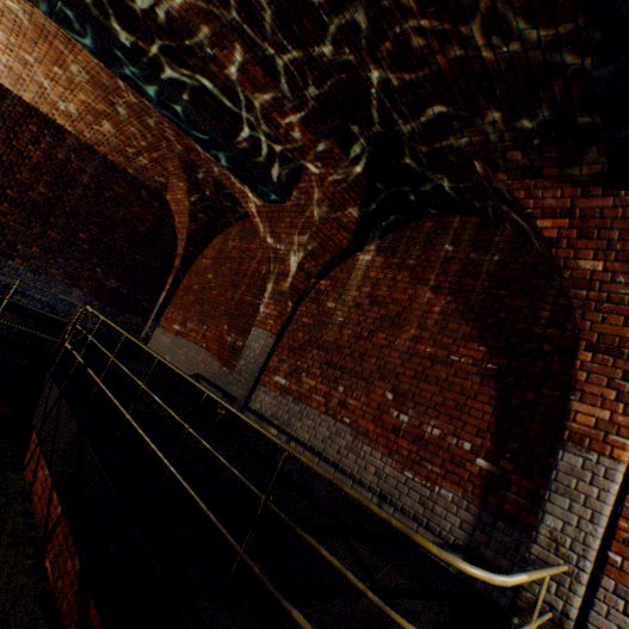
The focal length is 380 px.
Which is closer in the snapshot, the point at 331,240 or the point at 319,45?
the point at 319,45

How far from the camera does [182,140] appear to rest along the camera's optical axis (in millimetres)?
6894

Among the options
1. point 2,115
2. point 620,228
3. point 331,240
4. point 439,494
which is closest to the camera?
point 620,228

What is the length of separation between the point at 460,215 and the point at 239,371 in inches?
174

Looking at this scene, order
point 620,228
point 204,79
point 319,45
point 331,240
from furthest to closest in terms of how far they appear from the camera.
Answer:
point 331,240, point 204,79, point 319,45, point 620,228

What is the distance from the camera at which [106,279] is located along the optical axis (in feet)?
30.4

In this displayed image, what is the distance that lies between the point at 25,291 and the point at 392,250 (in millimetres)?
7806

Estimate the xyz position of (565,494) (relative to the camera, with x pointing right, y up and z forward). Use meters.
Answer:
(2.16, -1.56, 3.28)

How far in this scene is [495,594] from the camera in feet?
11.3

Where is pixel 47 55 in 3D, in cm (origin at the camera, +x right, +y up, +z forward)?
(-437, 423, 627)

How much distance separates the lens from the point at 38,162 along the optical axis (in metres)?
8.01

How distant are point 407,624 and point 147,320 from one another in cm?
965

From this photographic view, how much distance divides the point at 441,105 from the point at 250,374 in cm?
486

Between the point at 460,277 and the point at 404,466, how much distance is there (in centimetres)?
248

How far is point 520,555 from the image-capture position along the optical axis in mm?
3452

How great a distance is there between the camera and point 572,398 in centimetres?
349

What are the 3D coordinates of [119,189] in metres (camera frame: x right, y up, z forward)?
(-4.62, 2.97, 9.10)

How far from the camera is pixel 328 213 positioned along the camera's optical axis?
602 cm

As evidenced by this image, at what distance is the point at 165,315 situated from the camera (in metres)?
10.1

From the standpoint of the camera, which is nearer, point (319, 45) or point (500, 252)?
point (319, 45)

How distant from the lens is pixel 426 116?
389cm

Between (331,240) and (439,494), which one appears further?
(331,240)

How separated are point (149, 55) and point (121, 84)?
171 cm
